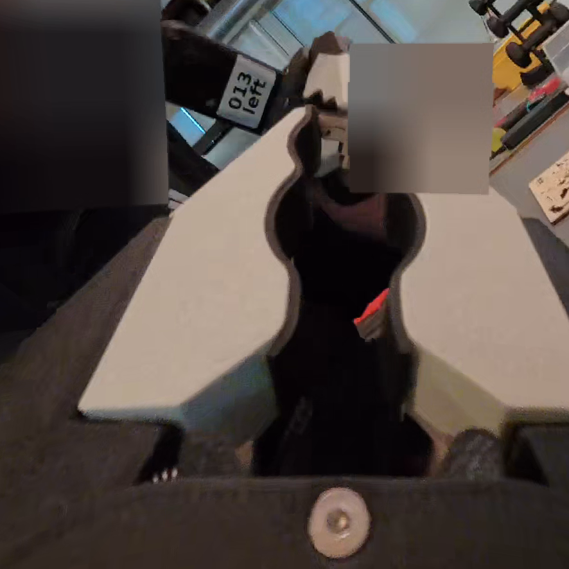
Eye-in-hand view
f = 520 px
Along the camera's viewing axis, the spot at pixel column 504, row 123 is 37.0 in out.
Along the camera's viewing axis, the spot at pixel column 462, row 318 is 3.0 in out.
Along the camera's viewing axis, the spot at pixel column 462, row 497 is 2.2 in out.
Along the camera's viewing axis, the spot at pixel column 131, row 303 is 3.2 in out.
Along the camera's viewing axis, the spot at pixel column 284, row 272 is 3.3 in out.
Along the camera's viewing axis, the spot at pixel column 203, row 124 is 188.8 in out.
The Euclidean distance from the spot at pixel column 504, row 123 to the spot at pixel column 131, row 303 measures 40.3 in.
